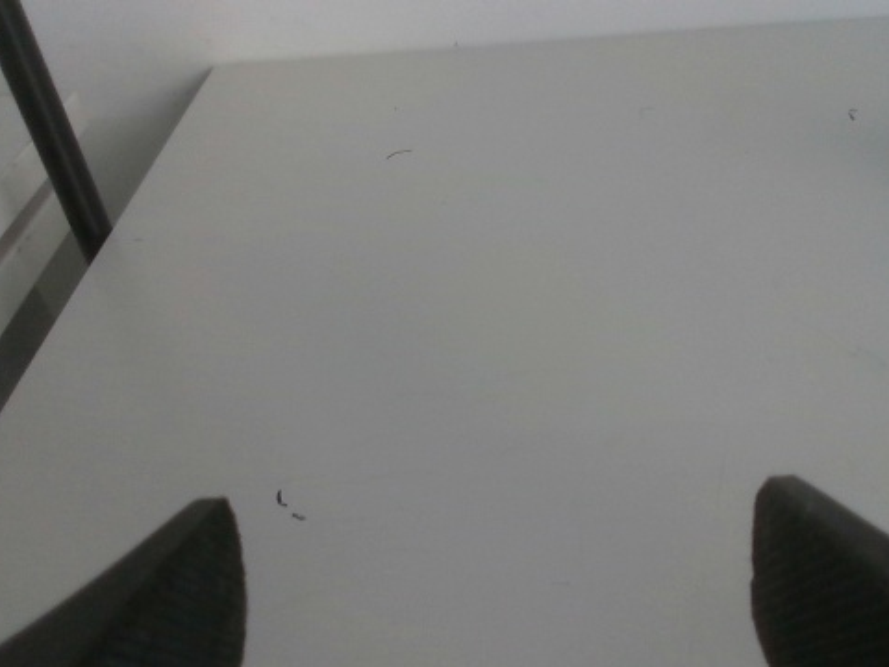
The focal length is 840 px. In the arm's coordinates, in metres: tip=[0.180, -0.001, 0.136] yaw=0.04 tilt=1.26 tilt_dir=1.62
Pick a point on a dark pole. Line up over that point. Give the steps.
Dark pole: pixel (45, 121)
Going straight down, the gripper lands: below the picture
Error right in the picture ≈ -0.216 m
Error up in the picture ≈ 0.314 m
Picture right, in the arm's axes = (cos(yaw), sin(yaw)) = (cos(0.04), sin(0.04)) = (0.999, 0.040)
Picture up, in the arm's axes = (-sin(yaw), cos(yaw)) = (-0.040, 0.999)
Move = error right × picture right + error up × picture up = -0.216 × (0.999, 0.040) + 0.314 × (-0.040, 0.999) = (-0.228, 0.305) m
Goal = tip + move = (0.180, -0.001) + (-0.228, 0.305) = (-0.048, 0.304) m
Distance to move = √((-0.228)² + 0.305²) = 0.381 m
Lined up before the move (within 0.02 m)? 0.381 ≥ 0.02, so no
